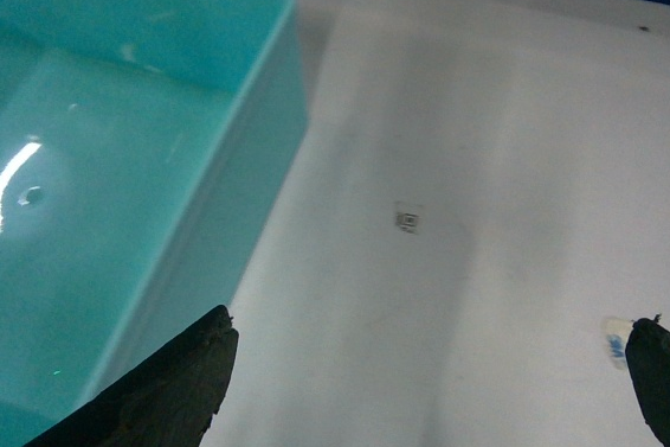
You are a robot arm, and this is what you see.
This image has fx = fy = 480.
Relative to the jaws, the side-to-side position of the turquoise bin is 7.0 in to the left.
The fingertips would draw even with the turquoise bin after a forward move of 9.9 in.
